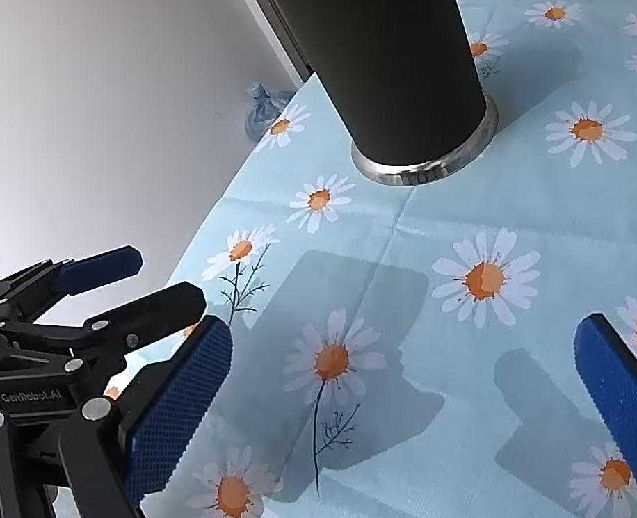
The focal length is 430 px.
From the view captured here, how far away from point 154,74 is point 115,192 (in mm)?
430

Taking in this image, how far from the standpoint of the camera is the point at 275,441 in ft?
0.772

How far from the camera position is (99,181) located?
4.156ft

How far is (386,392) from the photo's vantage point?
221 mm

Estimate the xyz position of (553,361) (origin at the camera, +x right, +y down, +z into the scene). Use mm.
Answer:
(113, 54, 184)

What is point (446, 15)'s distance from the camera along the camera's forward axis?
0.711 feet

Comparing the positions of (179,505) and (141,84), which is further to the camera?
(141,84)

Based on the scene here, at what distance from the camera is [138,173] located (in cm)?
137.8

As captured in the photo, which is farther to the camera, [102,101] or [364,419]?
[102,101]

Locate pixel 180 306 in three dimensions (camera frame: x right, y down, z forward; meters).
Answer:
(-0.058, 0.021, 0.173)

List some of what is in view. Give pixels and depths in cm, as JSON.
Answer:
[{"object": "daisy tablecloth", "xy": [510, 227], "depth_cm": 23.7}, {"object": "tall black utensil holder", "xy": [383, 54], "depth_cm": 22.2}]

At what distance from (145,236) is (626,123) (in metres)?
1.477

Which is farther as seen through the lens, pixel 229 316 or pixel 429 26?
pixel 229 316

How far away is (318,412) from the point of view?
9.20 inches

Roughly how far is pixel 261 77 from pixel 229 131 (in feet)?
0.925

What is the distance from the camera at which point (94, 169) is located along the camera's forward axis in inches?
49.14

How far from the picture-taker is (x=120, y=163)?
1.316 m

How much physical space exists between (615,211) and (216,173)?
62.07 inches
